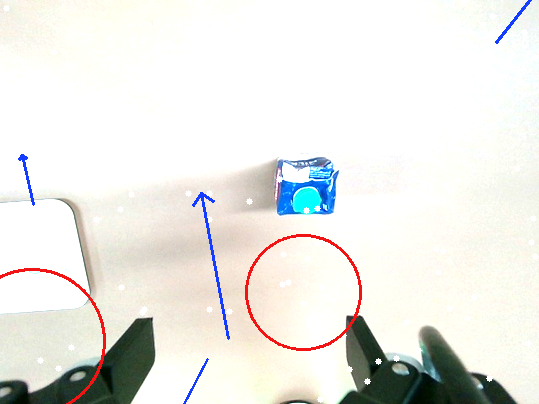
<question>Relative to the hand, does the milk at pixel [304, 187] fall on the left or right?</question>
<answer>right</answer>
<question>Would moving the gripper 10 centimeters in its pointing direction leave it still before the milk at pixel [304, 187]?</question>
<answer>yes</answer>
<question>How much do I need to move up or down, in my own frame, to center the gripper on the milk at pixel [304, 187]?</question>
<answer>5.2 centimeters up</answer>
